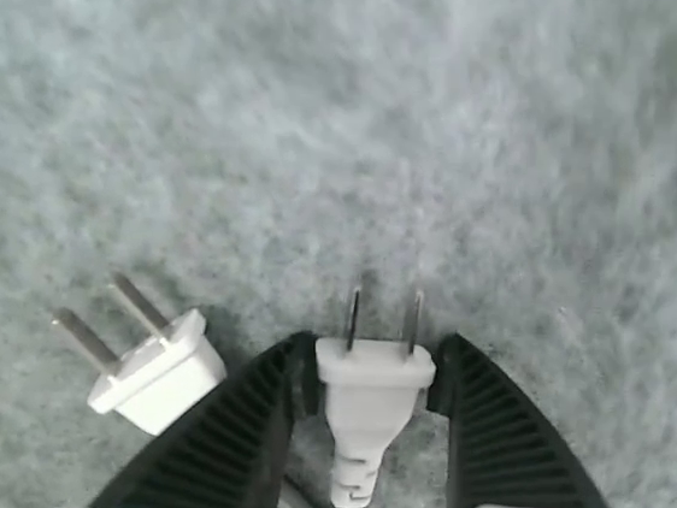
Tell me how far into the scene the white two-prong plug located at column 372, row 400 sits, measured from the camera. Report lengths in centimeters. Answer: The white two-prong plug located at column 372, row 400 sits about 11.3cm away.
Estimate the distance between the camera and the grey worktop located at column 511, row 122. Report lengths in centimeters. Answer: It's roughly 11.2cm from the lens.
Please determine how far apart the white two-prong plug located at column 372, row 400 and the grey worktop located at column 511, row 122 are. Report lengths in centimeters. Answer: Roughly 6.4cm in a straight line.
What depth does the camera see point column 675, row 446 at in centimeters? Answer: Estimated at 15.2cm.
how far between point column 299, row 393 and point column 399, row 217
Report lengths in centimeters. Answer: About 4.2cm apart.
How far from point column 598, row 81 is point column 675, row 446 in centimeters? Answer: About 10.7cm.
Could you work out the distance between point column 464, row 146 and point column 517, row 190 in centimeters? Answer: approx 1.6cm
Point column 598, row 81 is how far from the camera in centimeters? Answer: 11.1cm or so.
